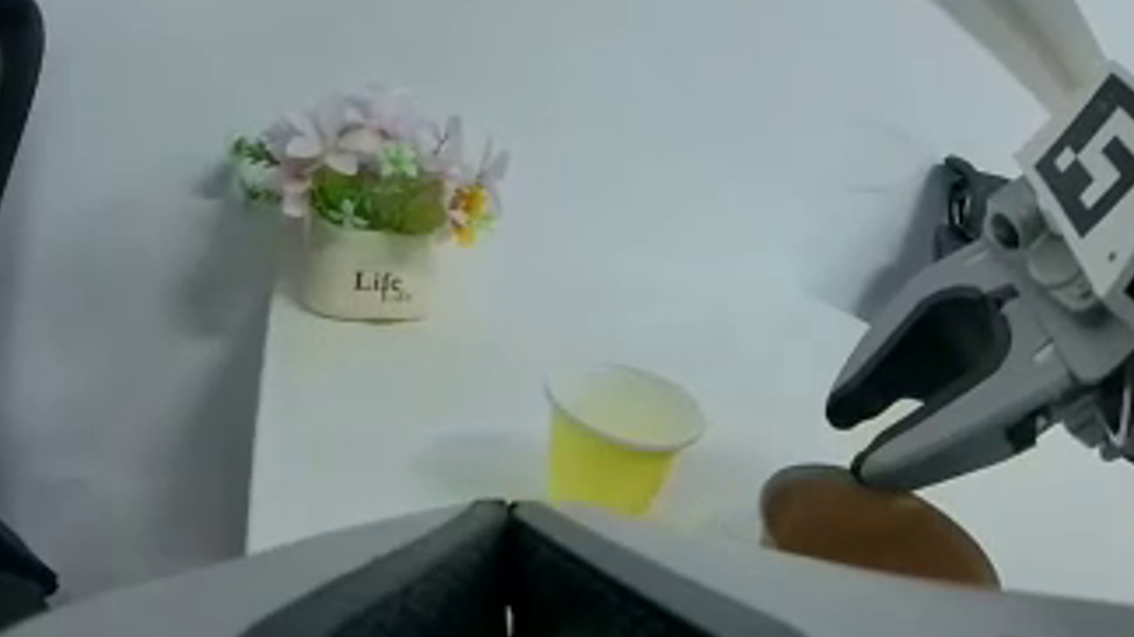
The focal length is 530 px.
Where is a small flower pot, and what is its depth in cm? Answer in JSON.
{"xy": [369, 278], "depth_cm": 42.4}
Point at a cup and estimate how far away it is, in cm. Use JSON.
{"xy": [638, 446], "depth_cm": 20.5}
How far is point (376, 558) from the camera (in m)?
0.082
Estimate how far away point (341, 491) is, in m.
0.242
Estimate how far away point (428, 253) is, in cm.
44.9
